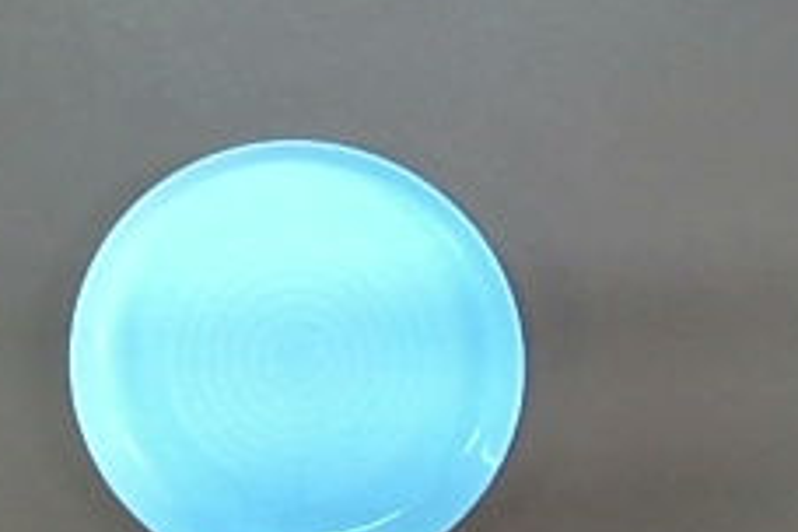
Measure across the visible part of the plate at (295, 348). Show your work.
True span ≈ 18.5 cm
Edge pixels: (71, 362), (523, 362)
Span in pixels = 523 − 71 = 452 px
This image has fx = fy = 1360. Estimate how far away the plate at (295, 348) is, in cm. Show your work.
Distance = focal length × true span ÷ span in pixels = 1360 × 18.5 ÷ 452 = 55.7 cm
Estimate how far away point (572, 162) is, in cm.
54.5
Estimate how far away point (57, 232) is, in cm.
55.9
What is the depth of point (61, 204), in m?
0.56
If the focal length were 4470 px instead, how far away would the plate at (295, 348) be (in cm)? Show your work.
Distance = focal length × true span ÷ span in pixels = 4470 × 18.5 ÷ 452 = 183.0 cm
